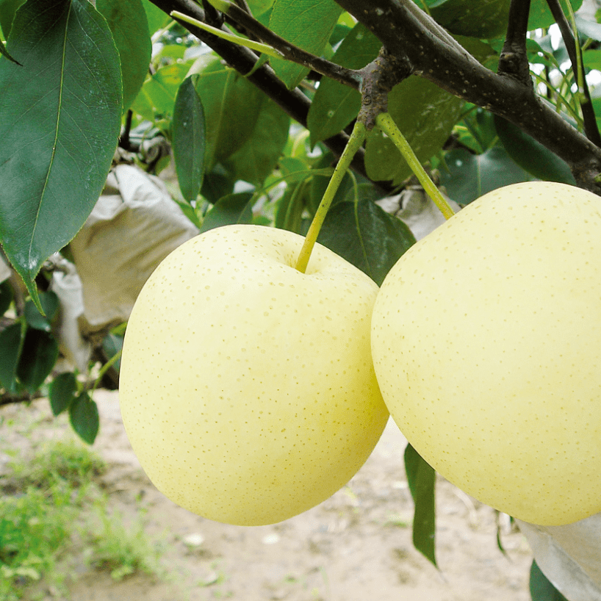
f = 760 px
> what is distance of the yellow pear @ (540, 353) to the camera
No need to be exact.
17 cm.
> So which is further, the narrow leaf @ (188, 138) or the green stem @ (330, 195)?
The narrow leaf.
